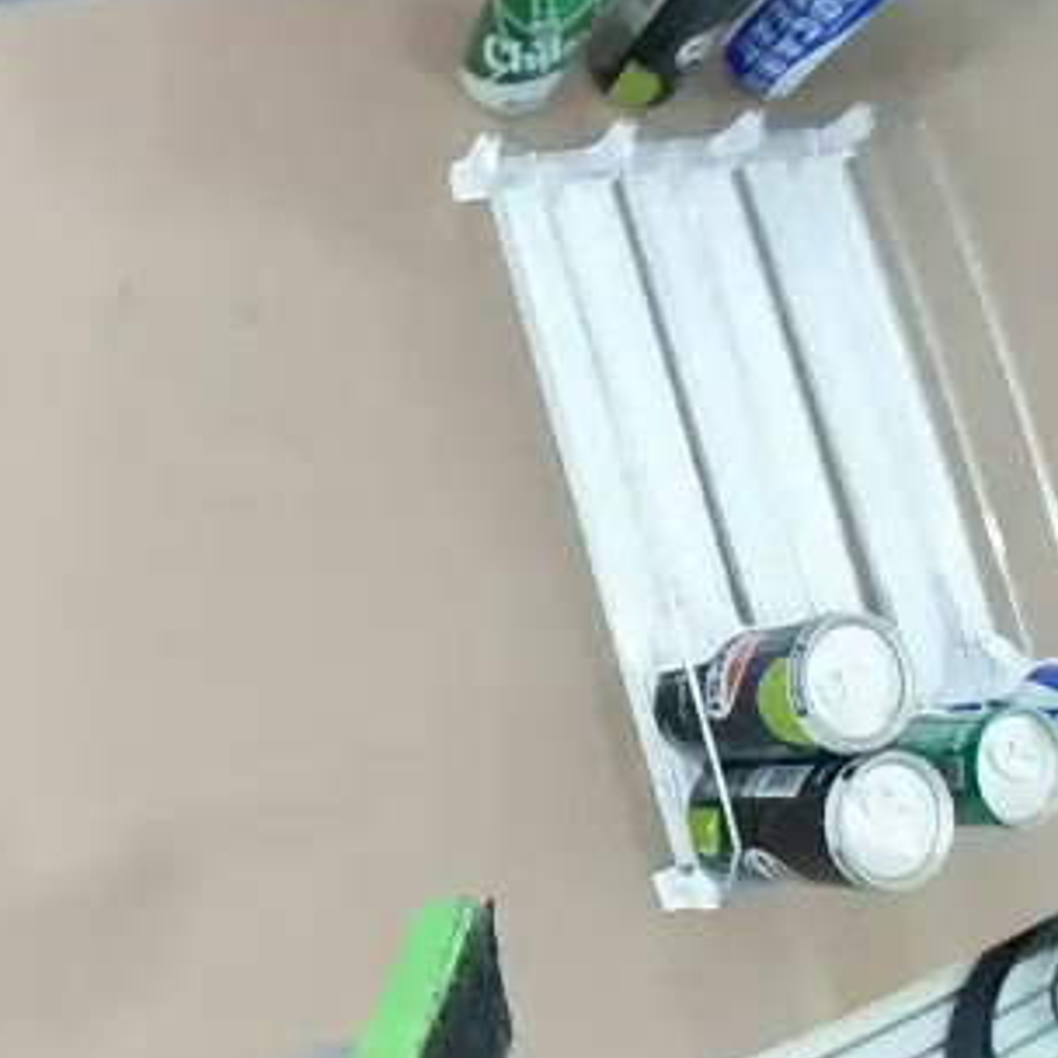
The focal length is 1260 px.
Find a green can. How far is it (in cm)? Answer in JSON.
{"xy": [1007, 763], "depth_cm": 50.6}
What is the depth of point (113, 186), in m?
0.539
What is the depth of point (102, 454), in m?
0.518
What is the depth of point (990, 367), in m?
0.724
